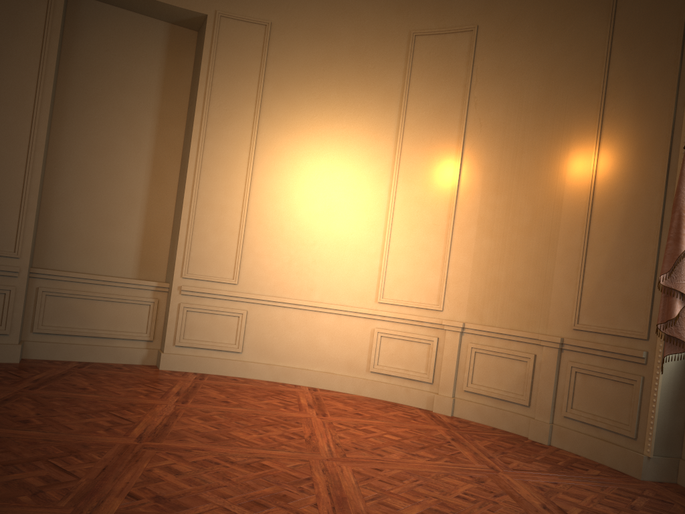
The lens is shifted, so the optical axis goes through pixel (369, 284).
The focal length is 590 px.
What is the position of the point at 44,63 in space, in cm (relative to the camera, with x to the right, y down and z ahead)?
(-301, -204, 549)

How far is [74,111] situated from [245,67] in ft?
5.98

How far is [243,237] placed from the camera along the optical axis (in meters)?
6.29

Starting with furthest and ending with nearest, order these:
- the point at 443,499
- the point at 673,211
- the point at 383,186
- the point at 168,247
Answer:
the point at 168,247
the point at 383,186
the point at 673,211
the point at 443,499

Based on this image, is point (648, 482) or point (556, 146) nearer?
point (648, 482)

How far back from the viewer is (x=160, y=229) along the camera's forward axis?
658 centimetres

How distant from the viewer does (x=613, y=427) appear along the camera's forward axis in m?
4.39

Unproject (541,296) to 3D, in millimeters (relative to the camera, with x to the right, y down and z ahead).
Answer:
(1483, 101, 5125)

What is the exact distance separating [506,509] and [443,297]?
2.81m

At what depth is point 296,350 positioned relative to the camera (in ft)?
20.6

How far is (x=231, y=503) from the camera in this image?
2.77 metres

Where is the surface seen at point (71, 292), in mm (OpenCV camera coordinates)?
(-2981, 84, 5934)

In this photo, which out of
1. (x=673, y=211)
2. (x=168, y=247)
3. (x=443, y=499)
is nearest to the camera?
(x=443, y=499)

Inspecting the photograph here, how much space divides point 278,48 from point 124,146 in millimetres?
1964

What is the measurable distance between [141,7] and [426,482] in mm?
5611

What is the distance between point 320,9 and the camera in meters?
6.33

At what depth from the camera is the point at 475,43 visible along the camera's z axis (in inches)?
228

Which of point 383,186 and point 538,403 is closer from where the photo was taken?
point 538,403

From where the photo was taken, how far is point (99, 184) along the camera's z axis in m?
6.28

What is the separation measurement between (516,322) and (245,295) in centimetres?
279

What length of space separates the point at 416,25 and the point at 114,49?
3.19 m

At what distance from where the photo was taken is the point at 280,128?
20.7 feet

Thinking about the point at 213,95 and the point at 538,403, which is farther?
the point at 213,95
